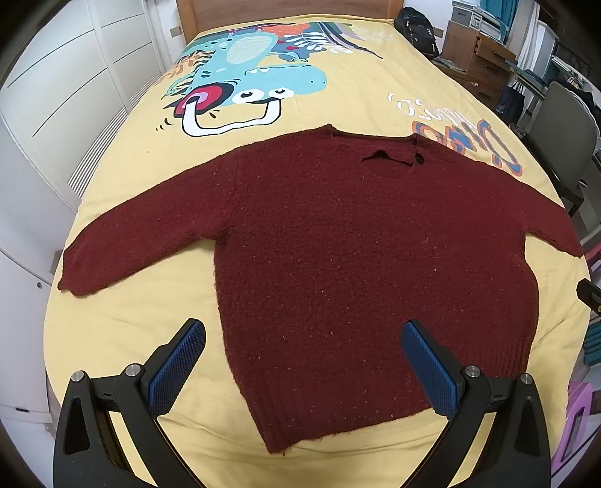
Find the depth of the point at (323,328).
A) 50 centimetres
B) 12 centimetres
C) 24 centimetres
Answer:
C)
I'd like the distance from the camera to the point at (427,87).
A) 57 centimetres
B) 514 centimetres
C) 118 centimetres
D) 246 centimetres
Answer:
A)
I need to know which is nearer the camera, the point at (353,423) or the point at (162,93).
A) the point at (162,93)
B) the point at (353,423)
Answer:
B)
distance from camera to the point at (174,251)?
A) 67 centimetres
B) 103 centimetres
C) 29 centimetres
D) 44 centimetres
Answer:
C)
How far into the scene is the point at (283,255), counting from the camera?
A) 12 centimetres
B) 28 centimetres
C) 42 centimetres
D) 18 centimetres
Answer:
B)
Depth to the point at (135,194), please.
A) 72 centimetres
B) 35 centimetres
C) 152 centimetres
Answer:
B)
